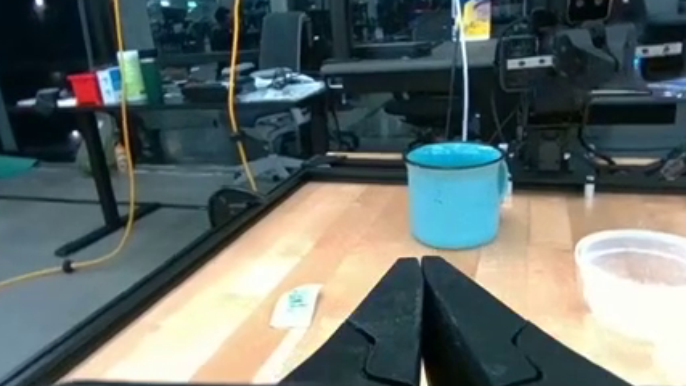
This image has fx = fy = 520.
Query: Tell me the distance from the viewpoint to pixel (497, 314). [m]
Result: About 0.078 m.
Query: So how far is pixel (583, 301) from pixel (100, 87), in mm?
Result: Roughly 2300 mm in a straight line.
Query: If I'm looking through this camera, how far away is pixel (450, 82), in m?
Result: Depth: 1.061 m.
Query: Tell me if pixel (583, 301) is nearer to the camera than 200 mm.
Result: No.
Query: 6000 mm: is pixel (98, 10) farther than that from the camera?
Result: No.
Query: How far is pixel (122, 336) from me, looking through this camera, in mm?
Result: The camera is 447 mm from pixel (122, 336).
